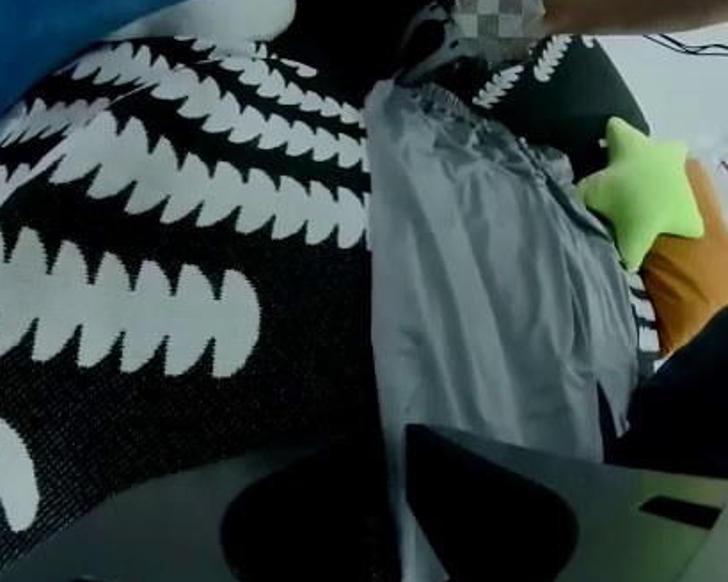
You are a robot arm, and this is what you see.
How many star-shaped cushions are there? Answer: There is one star-shaped cushion.
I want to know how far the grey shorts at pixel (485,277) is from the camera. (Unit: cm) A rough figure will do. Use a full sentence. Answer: The distance from the camera to the grey shorts at pixel (485,277) comes out to 20 centimeters.
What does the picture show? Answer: A gripper's view of a grey garment lying on black-and-white leaf-patterned fabric, with a green star cushion and an orange cushion nearby.
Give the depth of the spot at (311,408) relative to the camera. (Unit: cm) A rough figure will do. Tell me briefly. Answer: The depth of the spot at (311,408) is 10 centimeters.
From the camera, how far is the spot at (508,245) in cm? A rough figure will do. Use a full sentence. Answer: The distance between the lens and the spot at (508,245) is 23 centimeters.
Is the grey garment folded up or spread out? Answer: It is spread out, with some wrinkles.
